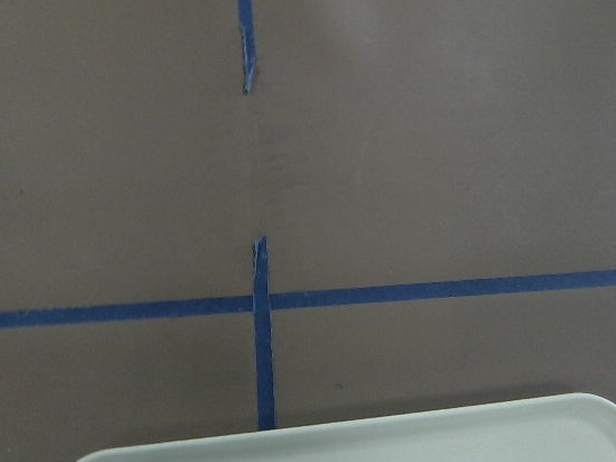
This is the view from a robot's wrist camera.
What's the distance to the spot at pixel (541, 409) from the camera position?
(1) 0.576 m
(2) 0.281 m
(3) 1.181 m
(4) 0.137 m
2
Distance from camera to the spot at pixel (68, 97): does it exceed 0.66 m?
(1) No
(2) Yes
1
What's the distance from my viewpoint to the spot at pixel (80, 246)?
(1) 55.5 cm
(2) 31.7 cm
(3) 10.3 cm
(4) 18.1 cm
2
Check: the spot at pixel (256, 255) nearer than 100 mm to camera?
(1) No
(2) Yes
1
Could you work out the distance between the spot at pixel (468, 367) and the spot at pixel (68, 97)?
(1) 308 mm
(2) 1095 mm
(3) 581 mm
1
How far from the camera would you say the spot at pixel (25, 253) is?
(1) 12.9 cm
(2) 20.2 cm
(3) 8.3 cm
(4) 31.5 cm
4
